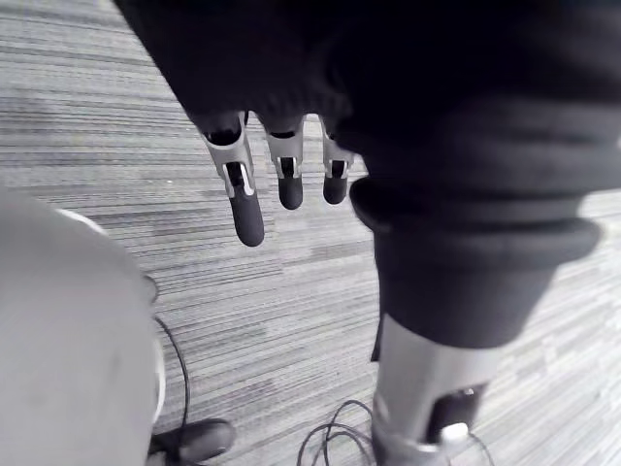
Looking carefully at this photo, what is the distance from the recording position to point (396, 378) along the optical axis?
0.07 m

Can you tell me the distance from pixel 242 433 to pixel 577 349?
4.413 feet

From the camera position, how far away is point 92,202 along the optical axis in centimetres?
48.5

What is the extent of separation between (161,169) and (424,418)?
57.9 centimetres

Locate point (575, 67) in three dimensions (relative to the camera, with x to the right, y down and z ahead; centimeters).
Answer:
(4.1, -2.8, 4.6)

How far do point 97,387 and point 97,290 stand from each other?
5.5 cm

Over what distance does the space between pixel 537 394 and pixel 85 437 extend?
51.75 inches

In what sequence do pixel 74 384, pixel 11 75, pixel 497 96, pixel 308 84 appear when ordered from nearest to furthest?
pixel 497 96
pixel 308 84
pixel 74 384
pixel 11 75

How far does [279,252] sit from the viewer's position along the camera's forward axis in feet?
2.04

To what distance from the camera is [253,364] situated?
58.6cm

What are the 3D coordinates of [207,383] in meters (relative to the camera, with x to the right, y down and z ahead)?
(-0.203, 0.258, 0.546)

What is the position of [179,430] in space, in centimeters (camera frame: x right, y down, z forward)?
(-24.6, 33.1, 52.7)

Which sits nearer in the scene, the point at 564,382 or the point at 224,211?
the point at 224,211

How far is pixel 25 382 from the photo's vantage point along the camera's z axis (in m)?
0.13

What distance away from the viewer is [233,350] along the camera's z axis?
570 mm

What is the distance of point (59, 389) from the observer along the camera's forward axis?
5.67 inches

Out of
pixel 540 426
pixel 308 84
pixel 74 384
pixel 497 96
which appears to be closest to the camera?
pixel 497 96

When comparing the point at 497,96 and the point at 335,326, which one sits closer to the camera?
the point at 497,96

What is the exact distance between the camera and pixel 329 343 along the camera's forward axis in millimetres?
662

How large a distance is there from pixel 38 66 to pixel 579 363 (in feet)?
6.03

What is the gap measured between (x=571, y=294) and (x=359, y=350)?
105.2 centimetres

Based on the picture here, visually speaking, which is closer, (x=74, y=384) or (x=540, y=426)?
(x=74, y=384)

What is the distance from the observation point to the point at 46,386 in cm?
13.9
